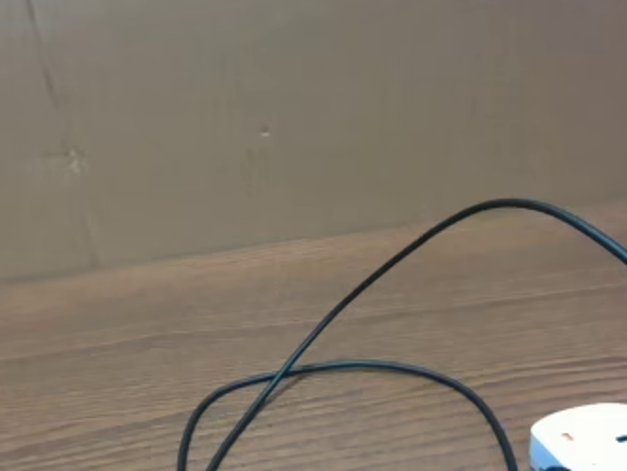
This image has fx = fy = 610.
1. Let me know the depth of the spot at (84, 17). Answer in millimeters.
Roughly 545 millimeters from the viewpoint.
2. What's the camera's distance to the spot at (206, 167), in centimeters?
Looks like 60 centimeters.
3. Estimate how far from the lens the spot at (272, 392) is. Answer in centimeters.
It's roughly 41 centimeters from the lens.
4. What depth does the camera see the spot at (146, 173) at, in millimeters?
Its depth is about 601 millimeters.
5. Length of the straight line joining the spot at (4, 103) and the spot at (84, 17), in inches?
It's about 4 inches.
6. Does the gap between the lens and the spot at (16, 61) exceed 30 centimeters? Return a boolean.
True
